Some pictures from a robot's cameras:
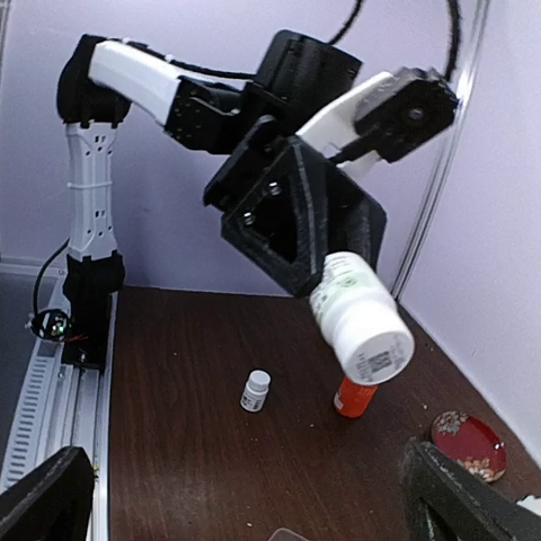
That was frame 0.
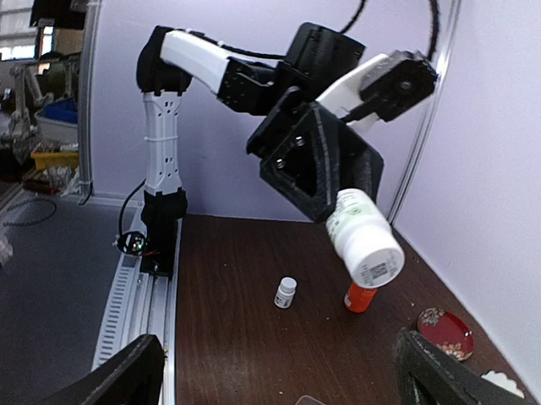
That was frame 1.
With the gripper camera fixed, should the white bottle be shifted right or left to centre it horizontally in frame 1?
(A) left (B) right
A
